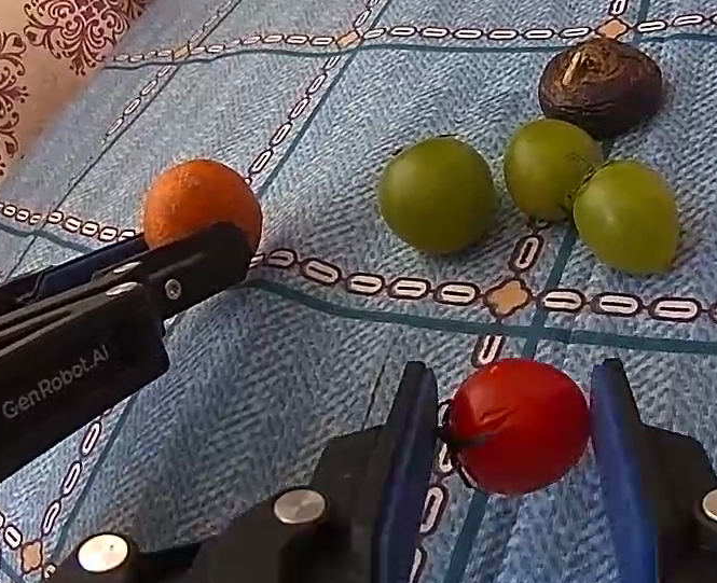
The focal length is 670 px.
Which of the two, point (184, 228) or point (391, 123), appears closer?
point (184, 228)

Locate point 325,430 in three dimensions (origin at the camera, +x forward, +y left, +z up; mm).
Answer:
(182, 10, -38)

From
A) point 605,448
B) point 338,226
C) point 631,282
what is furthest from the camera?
point 338,226

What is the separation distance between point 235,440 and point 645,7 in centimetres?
22.1

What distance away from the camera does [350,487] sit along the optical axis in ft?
0.29

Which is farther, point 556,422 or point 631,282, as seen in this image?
point 631,282

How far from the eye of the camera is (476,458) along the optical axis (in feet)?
0.36

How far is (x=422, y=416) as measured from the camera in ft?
0.35

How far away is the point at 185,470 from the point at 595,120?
0.546ft

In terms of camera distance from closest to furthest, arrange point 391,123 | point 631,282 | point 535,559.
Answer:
1. point 535,559
2. point 631,282
3. point 391,123

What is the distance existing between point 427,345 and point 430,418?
0.244ft

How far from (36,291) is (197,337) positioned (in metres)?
0.06

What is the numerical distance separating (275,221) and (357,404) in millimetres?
85

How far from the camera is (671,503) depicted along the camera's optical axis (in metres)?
0.07

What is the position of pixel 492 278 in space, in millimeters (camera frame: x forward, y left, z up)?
(188, -38, 4)

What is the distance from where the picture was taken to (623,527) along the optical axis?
0.08m

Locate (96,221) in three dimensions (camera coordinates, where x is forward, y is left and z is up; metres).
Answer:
(0.295, 0.125, 0.029)

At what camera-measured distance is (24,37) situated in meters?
0.47

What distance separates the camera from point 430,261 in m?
0.20

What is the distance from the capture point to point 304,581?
0.07 meters

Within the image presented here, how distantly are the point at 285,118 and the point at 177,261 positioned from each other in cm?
12.9

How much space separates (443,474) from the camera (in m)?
0.16

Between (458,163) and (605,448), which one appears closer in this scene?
(605,448)
